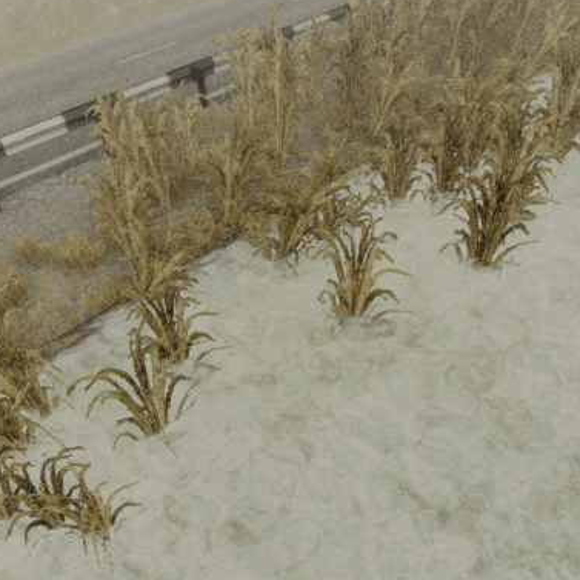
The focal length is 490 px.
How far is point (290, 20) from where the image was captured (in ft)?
42.2

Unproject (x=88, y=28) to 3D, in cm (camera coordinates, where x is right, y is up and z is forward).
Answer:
(-669, 865, 1556)

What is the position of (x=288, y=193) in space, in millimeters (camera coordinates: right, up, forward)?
(-62, 1258, 6513)

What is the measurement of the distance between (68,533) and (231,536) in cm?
133

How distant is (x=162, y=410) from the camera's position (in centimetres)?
408

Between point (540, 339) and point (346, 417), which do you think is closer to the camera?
point (346, 417)

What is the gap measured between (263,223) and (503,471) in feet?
12.0

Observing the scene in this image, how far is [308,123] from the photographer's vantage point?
27.7ft

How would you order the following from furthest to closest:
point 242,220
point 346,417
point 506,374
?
point 242,220 > point 506,374 > point 346,417

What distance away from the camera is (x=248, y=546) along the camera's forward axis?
3989 millimetres

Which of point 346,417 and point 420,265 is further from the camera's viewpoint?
point 420,265

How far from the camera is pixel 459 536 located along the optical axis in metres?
4.09

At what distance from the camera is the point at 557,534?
4109 mm

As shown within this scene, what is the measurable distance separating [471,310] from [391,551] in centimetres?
300

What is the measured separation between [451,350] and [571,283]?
5.86 ft

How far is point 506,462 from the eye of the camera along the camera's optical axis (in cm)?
457

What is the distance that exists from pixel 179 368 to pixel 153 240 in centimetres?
132

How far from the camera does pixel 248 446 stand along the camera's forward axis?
185 inches

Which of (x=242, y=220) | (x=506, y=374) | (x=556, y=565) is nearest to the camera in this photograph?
(x=556, y=565)

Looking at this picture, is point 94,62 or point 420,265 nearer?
point 420,265

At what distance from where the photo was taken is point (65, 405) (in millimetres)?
4910

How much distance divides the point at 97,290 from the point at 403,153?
4152 millimetres

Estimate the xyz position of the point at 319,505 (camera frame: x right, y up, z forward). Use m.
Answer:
(0.22, -1.84, 4.26)
